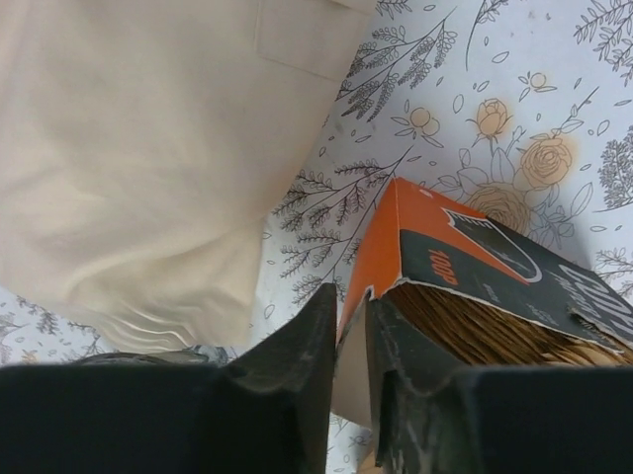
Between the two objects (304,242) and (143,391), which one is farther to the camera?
(304,242)

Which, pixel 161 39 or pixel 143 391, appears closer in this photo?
pixel 143 391

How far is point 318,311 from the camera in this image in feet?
0.374

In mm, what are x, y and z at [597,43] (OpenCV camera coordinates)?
(144, -99, 206)

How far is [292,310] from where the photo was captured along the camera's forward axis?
0.276 metres

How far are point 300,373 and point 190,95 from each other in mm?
168

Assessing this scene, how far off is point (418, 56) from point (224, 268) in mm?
155

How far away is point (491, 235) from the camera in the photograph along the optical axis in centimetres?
20.3

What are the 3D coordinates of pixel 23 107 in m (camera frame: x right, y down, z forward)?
(-0.130, -0.058, 0.201)

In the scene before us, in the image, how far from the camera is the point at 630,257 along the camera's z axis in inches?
9.19

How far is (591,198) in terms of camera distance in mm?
228

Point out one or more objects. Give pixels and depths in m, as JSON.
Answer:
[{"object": "box", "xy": [484, 257], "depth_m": 0.167}]

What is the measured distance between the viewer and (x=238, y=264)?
0.246m

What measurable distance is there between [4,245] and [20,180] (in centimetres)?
3.9

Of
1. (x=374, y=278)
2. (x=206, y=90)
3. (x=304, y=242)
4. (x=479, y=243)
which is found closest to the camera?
(x=374, y=278)

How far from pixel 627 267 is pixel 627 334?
3.89 inches

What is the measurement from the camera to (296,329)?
0.330 feet

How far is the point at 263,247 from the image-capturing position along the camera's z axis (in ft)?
0.873
